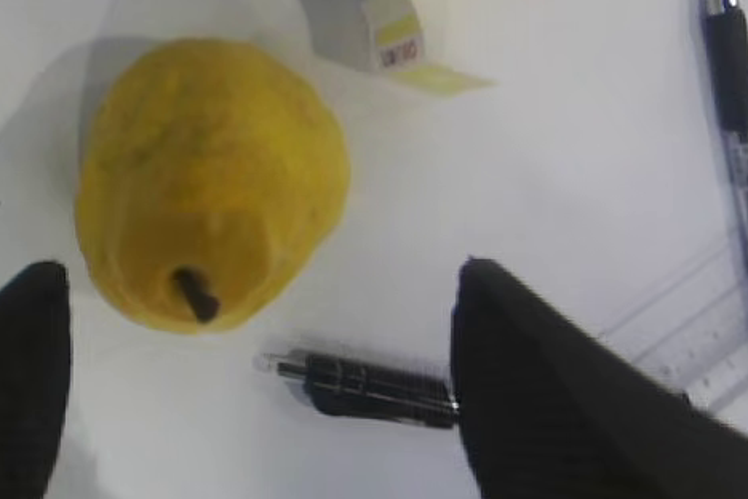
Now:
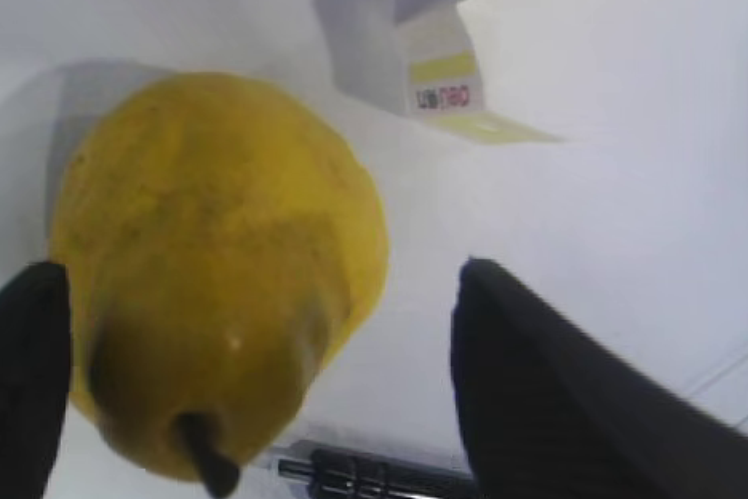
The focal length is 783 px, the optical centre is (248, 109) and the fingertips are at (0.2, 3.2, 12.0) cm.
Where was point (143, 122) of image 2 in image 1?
[149, 74]
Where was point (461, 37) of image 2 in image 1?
[405, 1]
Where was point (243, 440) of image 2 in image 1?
[225, 292]
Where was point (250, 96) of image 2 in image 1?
[231, 53]
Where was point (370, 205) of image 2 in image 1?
[332, 135]
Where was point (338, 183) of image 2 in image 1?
[304, 118]
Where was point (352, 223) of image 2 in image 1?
[316, 147]
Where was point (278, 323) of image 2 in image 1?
[251, 212]
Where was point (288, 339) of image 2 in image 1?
[260, 227]
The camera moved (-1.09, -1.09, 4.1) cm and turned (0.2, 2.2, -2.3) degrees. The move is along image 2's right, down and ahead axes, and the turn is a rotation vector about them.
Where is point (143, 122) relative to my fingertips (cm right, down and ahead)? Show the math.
Match in image 1: (149, 74)
Lens distortion: small
Corrected for the turn = (149, 74) rotated by (-0.2, -2.2, 2.3) degrees = (120, 72)
Parallax in y = 72 - 122 = -50 px
Pixels from centre = 72 - 109 = -37 px
Depth = (focal length * move down - pixels from centre * move ahead) / parallax = (783 * (-1.09) - (-37) * 4.1) / (-50) = (-853.47 - (-151.7)) / (-50) = -701.77 / (-50) = 14.0 cm
Right of the camera = (x - centre x) * depth / focal length = (143 - 248) * 14.0 / 783 = -1.9 cm
Down from the camera = (y - centre y) * depth / focal length = (122 - 109) * 14.0 / 783 = 0.2 cm
Offset = (right, down, depth) - fingertips = (-1.9, 0.2, 14.0) - (0.2, 3.2, 12.0) = (-2.1, -3.0, 2.0) cm
Is that point where the fingertips would close? no
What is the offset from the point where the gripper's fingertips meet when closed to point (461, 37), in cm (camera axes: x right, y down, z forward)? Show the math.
Match in image 1: (405, 1)
Lens distortion: small
Corrected for the turn = (405, 1) rotated by (-0.2, -2.2, 2.3) degrees = (378, 10)
Parallax in x = 378 - 461 = -83 px
Pixels from centre = 378 - 248 = 130 px
Depth = (focal length * move right - pixels from centre * move ahead) / parallax = (783 * (-1.09) - 130 * 4.1) / (-83) = (-853.47 - 533) / (-83) = -1386.47 / (-83) = 16.7 cm
Right of the camera = (x - centre x) * depth / focal length = (461 - 248) * 16.7 / 783 = 4.5 cm
Down from the camera = (y - centre y) * depth / focal length = (37 - 109) * 16.7 / 783 = -1.5 cm
Offset = (right, down, depth) - fingertips = (4.5, -1.5, 16.7) - (0.2, 3.2, 12.0) = (4.3, -4.7, 4.7) cm
Is that point where the fingertips would close? no
